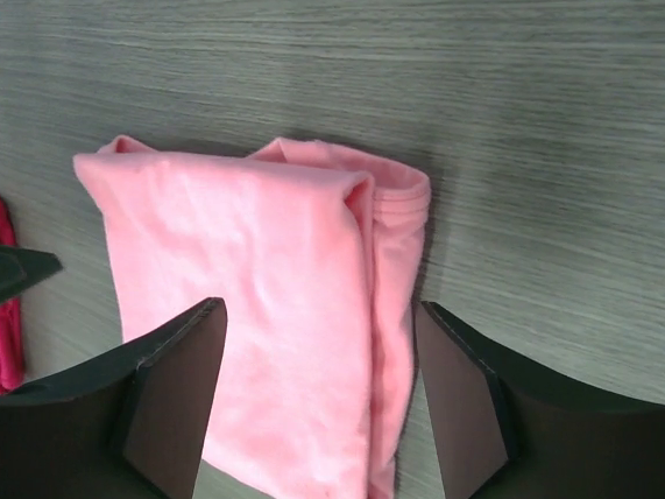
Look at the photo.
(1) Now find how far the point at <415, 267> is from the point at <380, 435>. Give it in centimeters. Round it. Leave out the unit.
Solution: 9
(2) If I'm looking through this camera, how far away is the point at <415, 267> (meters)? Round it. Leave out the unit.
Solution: 0.20
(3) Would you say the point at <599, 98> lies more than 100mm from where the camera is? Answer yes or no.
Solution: Yes.
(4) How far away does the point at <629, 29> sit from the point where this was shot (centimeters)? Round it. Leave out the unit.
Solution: 15
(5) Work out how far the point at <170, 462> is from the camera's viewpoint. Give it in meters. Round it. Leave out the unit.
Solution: 0.10
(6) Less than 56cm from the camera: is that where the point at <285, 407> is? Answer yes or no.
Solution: Yes.
